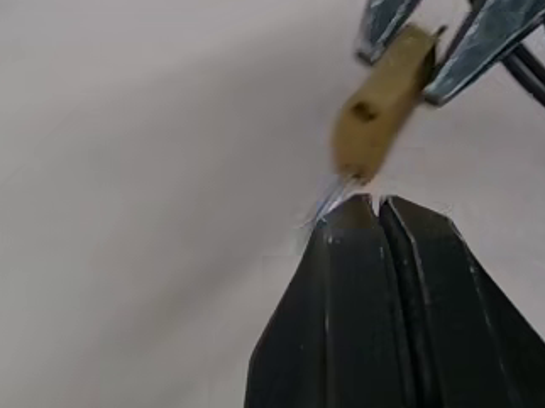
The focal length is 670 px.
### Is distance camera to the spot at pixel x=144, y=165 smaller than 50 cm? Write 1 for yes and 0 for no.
1

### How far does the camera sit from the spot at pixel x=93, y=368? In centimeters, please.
Approx. 20.8 cm.

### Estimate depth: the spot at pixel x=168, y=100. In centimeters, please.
Approx. 30.3 cm.

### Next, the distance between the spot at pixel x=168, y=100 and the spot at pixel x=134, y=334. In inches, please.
Approx. 4.8 in.

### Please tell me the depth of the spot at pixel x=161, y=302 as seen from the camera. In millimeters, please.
Approx. 230 mm.

